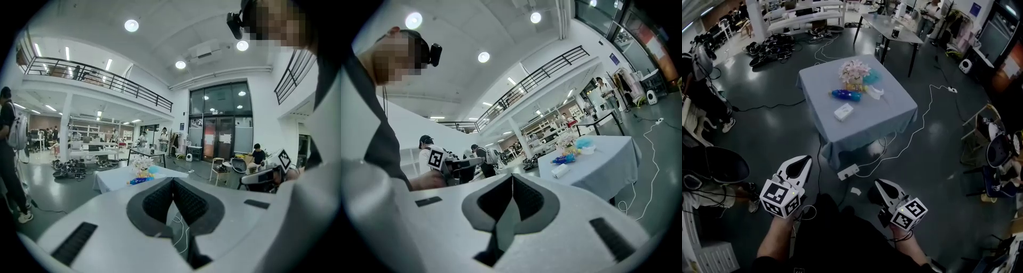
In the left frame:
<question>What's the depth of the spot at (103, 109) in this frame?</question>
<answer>Looks like 358.1 cm.</answer>
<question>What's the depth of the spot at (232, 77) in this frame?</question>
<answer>Looks like 308.7 cm.</answer>
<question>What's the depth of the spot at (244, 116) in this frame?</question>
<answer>Looks like 310.8 cm.</answer>
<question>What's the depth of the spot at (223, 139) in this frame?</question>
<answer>Looks like 370.2 cm.</answer>
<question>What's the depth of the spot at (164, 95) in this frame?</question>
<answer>Looks like 504.0 cm.</answer>
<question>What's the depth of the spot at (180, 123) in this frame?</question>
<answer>Looks like 505.1 cm.</answer>
